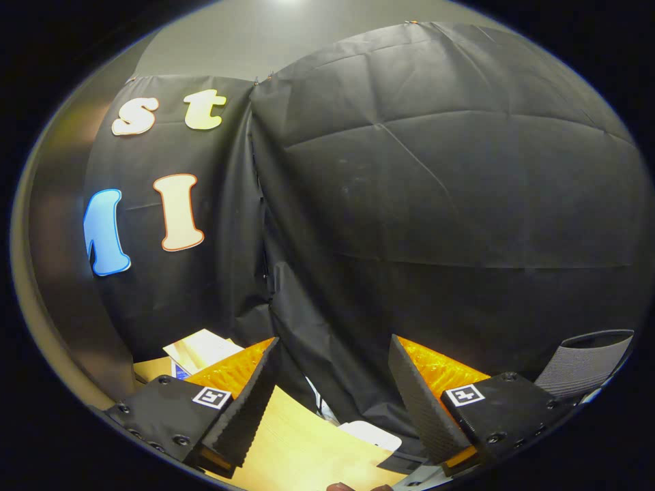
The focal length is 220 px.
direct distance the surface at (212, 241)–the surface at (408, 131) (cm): 73.0
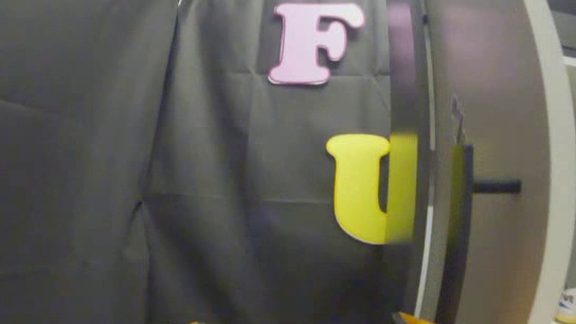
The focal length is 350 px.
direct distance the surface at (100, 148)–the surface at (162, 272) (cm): 43.3
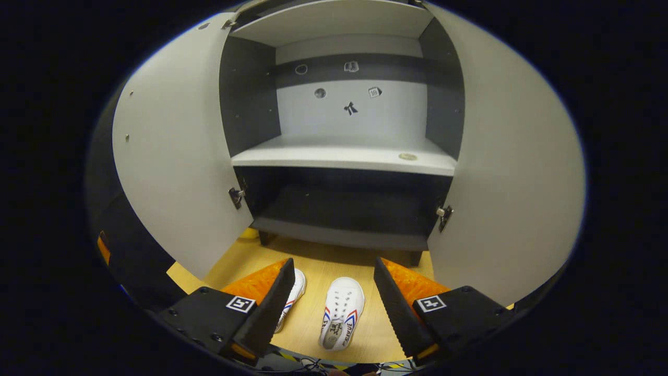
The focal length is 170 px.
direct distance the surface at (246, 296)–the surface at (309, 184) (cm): 49.0
